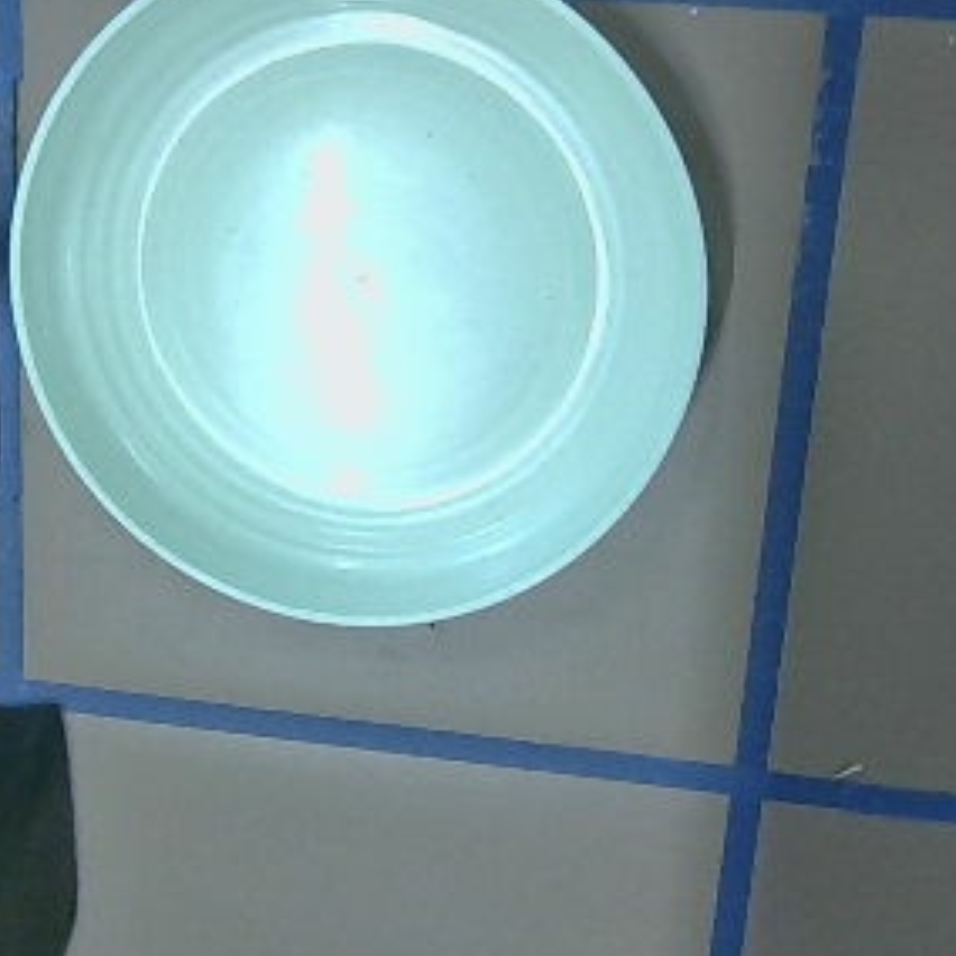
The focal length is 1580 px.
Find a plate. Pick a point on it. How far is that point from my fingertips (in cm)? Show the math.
Where the fingertips would meet: at (538, 731), depth ≈ 15.9 cm
Plate: at (358, 254), depth ≈ 45.1 cm
Ahead = object depth − fingertip depth = 45.1 − 15.9 = 29.2 cm
Right of the fingertips ≈ -3.1 cm
Down from the fingertips ≈ -6.6 cm
Total distance = √(ahead² + right² + down²) = √(29.2² + (-3.1)² + (-6.6)²) = 30.1 cm
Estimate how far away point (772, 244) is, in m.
0.440
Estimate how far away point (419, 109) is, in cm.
43.7
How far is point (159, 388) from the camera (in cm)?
46.5
